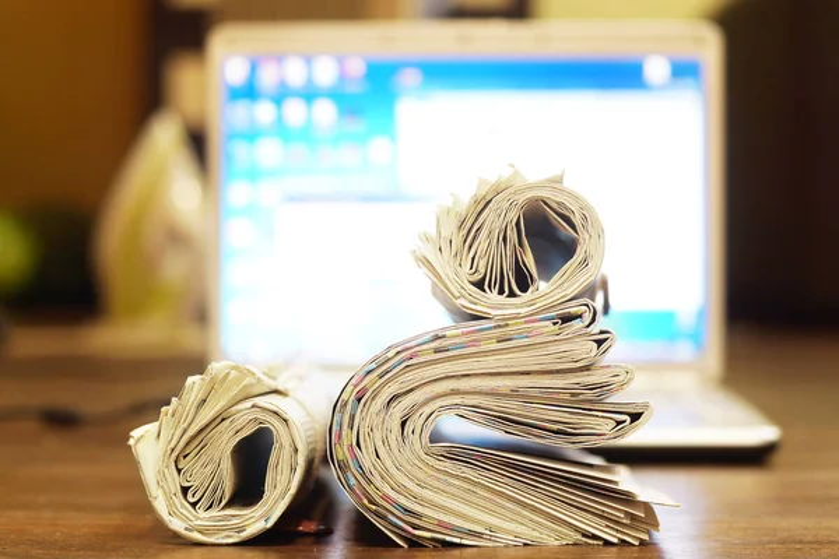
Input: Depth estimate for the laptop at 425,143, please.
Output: 97.3 cm, roughly.
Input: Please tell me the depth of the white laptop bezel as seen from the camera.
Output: That's 98.5 cm.
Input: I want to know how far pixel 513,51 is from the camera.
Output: Somewhere near 98.4 cm.
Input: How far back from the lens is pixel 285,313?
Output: 97.7 cm or so.
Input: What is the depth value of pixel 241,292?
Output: Roughly 98.6 cm from the viewpoint.
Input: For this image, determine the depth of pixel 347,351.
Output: Roughly 96.8 cm from the viewpoint.
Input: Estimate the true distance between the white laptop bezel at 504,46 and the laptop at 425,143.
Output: Straight line: 8.8 cm.
